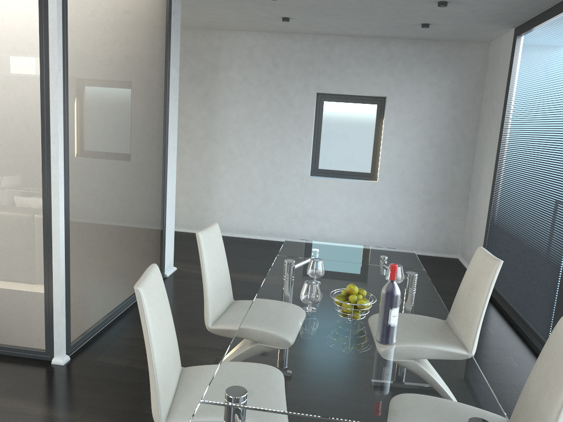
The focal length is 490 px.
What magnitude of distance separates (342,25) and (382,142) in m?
1.56

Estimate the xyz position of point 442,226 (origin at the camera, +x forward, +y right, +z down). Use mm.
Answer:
(6330, 2088, 196)

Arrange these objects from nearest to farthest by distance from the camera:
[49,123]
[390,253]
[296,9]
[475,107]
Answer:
1. [49,123]
2. [390,253]
3. [296,9]
4. [475,107]

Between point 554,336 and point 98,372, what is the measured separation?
2499mm

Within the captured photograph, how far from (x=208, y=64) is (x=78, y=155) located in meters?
3.66

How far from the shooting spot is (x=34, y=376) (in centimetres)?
290

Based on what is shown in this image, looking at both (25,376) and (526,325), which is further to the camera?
(526,325)

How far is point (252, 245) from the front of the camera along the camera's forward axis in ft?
20.7

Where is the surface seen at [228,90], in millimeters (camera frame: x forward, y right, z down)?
(6388, -695, -1581)

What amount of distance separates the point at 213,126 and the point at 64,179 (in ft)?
12.2

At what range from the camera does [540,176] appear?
4.03m

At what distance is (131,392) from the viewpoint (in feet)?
9.21

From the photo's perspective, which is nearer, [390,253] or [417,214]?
[390,253]

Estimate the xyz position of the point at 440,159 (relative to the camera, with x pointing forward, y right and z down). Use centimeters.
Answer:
(619, 202, -65)

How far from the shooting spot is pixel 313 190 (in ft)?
21.2

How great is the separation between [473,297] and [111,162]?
256 centimetres

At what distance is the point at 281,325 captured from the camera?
81.4 inches

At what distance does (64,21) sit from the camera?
9.13 ft

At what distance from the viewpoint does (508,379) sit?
326 cm

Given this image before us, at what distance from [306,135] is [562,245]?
3528 mm

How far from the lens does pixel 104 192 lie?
11.3 feet

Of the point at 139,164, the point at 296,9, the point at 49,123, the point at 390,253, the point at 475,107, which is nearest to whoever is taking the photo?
the point at 49,123

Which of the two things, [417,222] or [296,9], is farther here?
[417,222]
